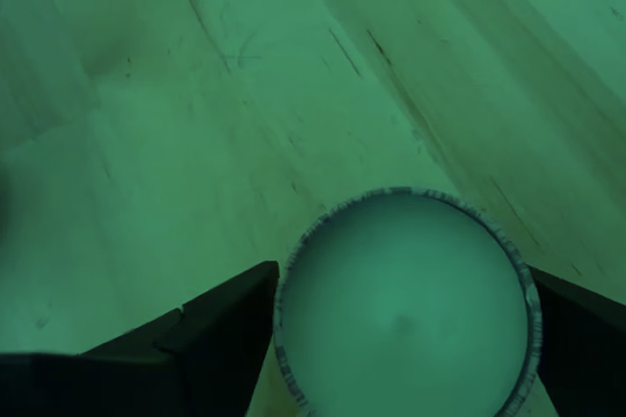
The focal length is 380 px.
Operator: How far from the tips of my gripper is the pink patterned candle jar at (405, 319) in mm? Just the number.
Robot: 26
